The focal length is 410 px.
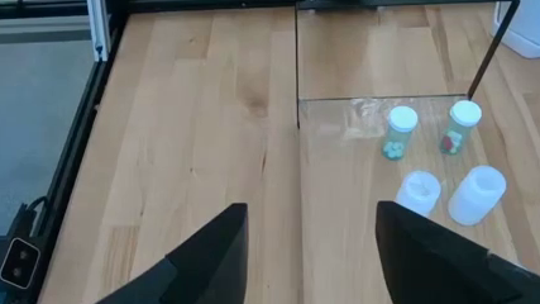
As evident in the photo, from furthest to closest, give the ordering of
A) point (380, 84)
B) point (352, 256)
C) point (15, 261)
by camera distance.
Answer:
point (380, 84) → point (15, 261) → point (352, 256)

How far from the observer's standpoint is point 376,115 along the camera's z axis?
469mm

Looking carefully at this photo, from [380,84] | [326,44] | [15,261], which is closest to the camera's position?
[15,261]

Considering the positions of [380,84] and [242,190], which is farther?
[380,84]

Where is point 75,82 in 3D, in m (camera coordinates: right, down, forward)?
(-0.784, -0.278, 1.665)

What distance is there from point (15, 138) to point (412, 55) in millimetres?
1647

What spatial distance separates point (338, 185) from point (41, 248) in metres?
0.329

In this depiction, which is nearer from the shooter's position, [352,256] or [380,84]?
[352,256]

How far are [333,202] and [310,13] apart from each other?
0.351m

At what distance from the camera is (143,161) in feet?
1.698

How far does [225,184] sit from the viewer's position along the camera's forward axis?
0.488m

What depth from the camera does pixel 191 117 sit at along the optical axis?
549mm

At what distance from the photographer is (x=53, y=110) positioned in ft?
5.510

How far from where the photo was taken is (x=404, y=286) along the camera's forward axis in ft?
0.301

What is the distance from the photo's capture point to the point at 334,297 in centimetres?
36.4

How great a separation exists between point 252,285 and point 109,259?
161 millimetres

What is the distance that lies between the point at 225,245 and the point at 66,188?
0.491 meters

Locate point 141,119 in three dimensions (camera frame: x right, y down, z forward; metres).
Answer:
(-0.173, -0.043, 0.554)

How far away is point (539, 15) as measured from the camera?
507 millimetres

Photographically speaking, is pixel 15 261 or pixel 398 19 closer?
pixel 15 261

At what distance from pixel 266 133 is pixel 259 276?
18.1 cm

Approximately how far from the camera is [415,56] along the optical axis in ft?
1.887

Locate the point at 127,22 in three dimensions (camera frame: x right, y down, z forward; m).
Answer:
(-0.232, -0.211, 0.670)
